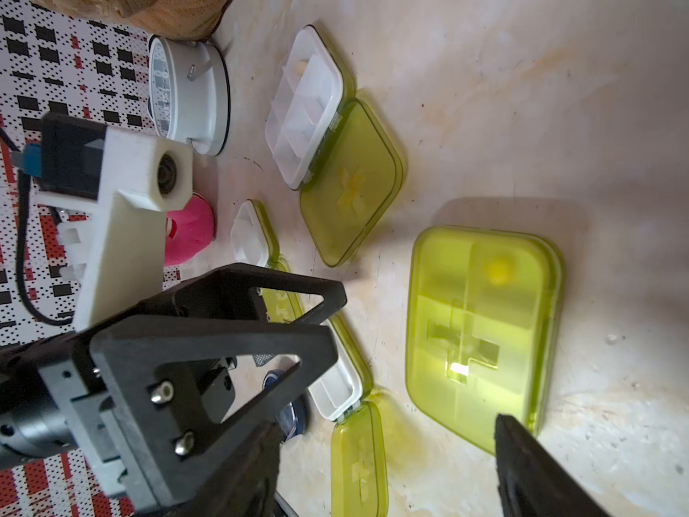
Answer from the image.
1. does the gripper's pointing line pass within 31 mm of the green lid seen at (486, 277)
No.
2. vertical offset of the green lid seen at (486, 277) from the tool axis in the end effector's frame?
Move the gripper 1.0 in up.
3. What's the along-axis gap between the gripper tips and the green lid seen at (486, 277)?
About 2.3 in, forward only.
